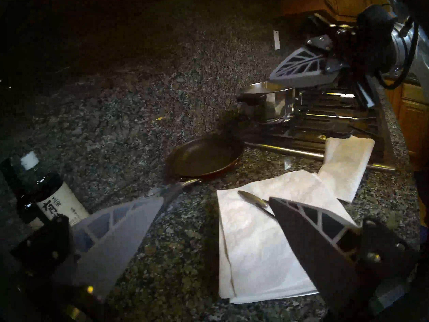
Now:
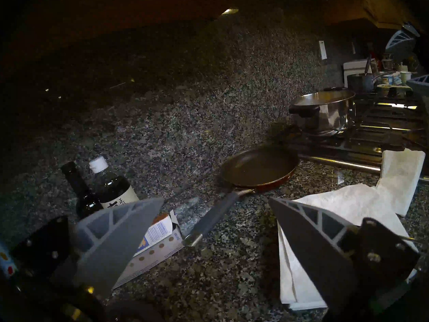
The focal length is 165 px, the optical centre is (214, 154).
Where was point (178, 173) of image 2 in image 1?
[121, 165]
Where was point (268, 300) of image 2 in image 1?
[211, 294]
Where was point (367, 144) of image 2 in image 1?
[312, 132]
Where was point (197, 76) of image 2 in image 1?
[141, 58]
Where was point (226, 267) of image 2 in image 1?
[169, 262]
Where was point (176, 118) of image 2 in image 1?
[116, 104]
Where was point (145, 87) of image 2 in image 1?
[80, 70]
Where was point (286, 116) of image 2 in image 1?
[237, 104]
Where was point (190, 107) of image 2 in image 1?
[133, 92]
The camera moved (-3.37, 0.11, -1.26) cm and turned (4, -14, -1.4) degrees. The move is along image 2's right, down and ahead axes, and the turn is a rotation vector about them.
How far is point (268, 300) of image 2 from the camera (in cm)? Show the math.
In image 1: (211, 294)
Lens distortion: too large to triangulate
Depth ≈ 18.6 cm
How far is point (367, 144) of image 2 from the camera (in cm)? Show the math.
In image 1: (312, 132)
Lens distortion: too large to triangulate
Depth ≈ 38.0 cm
